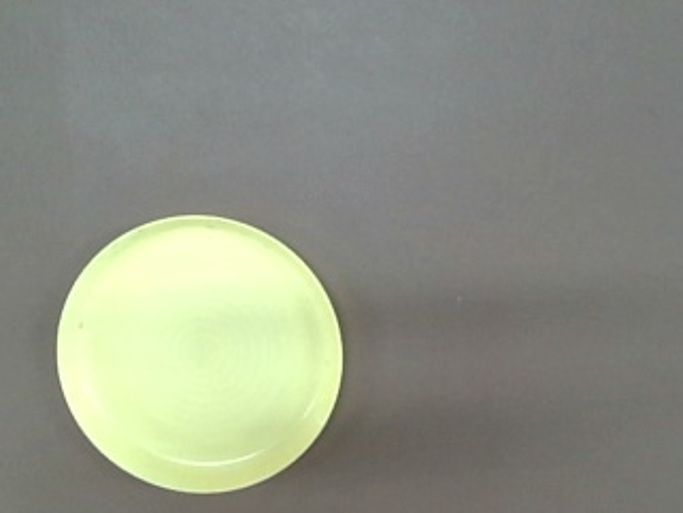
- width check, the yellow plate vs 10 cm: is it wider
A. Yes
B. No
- A
